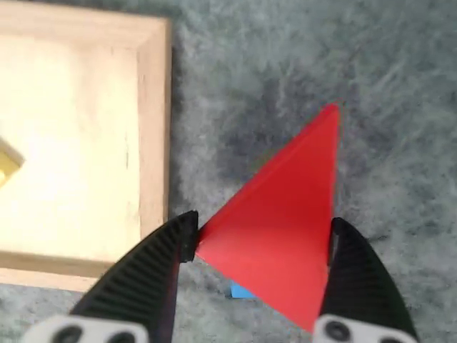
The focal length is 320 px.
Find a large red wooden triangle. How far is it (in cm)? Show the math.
Position in the image: (265, 241)
Edges: (220, 210), (331, 219)
Size in the image = sqrt((331 - 220)^2 + (219 - 210)^2) = 111 px
Actual size: about 3.8 cm
Depth = focal length * actual size / size in the image = 320 * 3.8 / 111 = 11.0 cm
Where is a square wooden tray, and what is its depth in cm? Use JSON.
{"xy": [84, 73], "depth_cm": 11.6}
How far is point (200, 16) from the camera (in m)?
0.11
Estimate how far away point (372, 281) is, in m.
0.09
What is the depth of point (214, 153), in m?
0.13
